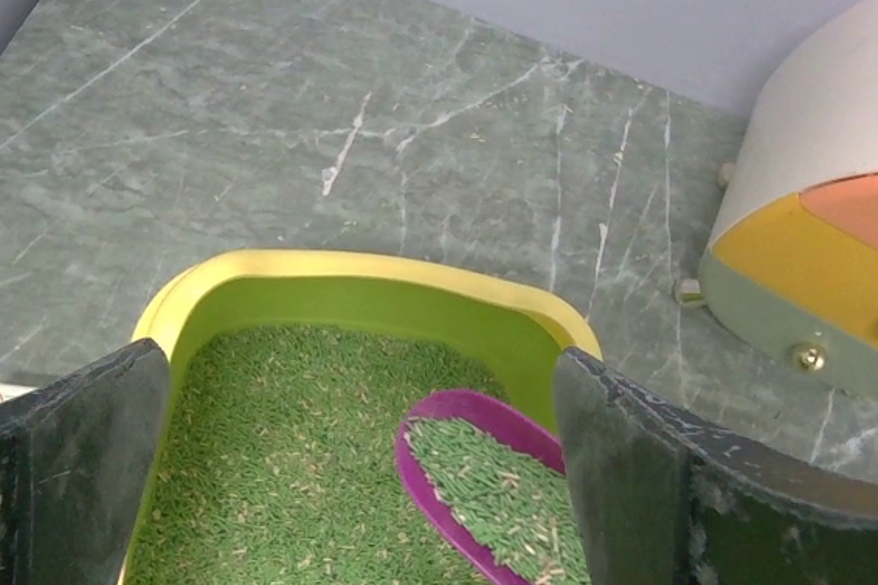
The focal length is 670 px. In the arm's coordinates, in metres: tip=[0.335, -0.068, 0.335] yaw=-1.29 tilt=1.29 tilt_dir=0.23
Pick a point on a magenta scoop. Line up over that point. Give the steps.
Magenta scoop: pixel (521, 439)
Where the gripper would land: (292, 486)
Gap right in the picture ~ 0.086 m
Gap up in the picture ~ 0.004 m
Picture right, in the arm's axes = (cos(yaw), sin(yaw)) = (cos(-1.29), sin(-1.29)) = (0.277, -0.961)
Picture up, in the arm's axes = (-sin(yaw), cos(yaw)) = (0.961, 0.277)
Move = gap right * picture right + gap up * picture up = 0.086 * (0.277, -0.961) + 0.004 * (0.961, 0.277) = (0.028, -0.082) m
Goal = tip + move = (0.335, -0.068) + (0.028, -0.082) = (0.363, -0.150) m
Distance to move = sqrt(0.028**2 + (-0.082)**2) = 0.087 m
Already lined up (within 0.02 m)? 0.087 >= 0.02, so no
